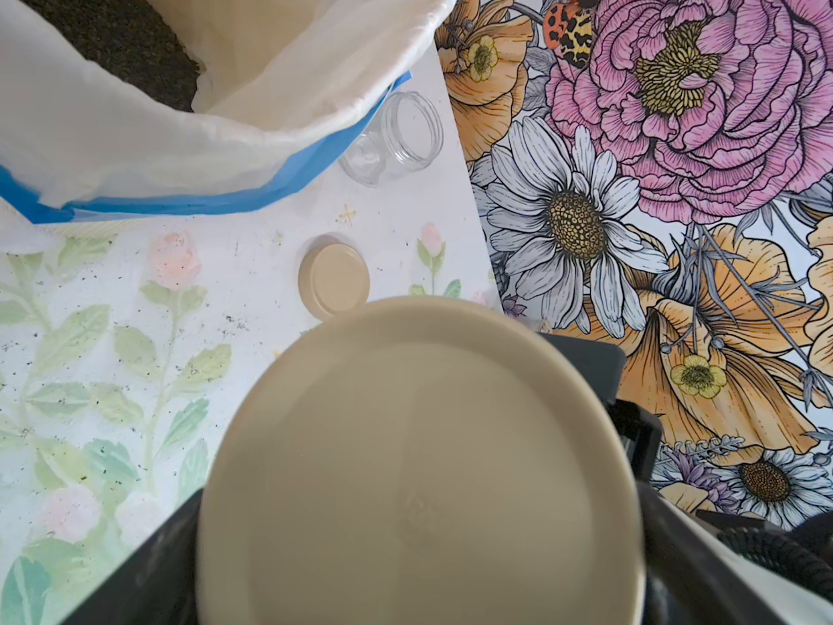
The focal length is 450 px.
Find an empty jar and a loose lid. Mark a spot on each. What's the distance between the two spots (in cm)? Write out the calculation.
Empty jar: at (395, 147), depth ≈ 48.5 cm
Loose lid: at (334, 278), depth ≈ 50.0 cm
Gap in the image plane ≈ 14.8 cm
Depth gap = 50.0 − 48.5 = 1.5 cm
Distance = √(gap in the image plane² + depth gap²) = √(14.8² + 1.5²) = 14.9 cm
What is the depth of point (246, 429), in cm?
8.0
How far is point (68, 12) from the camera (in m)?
0.347
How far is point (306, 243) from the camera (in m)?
0.496
